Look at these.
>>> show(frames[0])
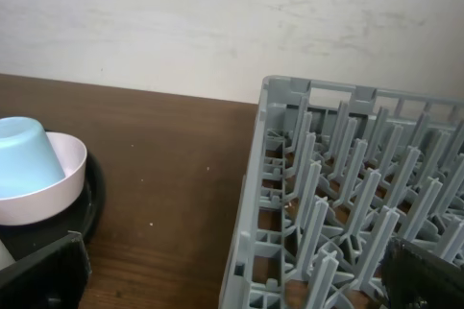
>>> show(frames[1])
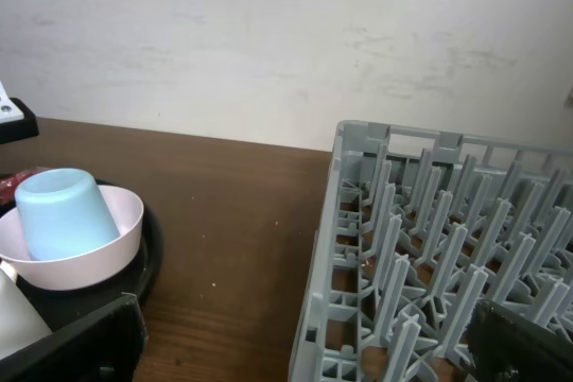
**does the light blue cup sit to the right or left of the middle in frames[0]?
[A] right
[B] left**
[B]

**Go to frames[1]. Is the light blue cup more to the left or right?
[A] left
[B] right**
[A]

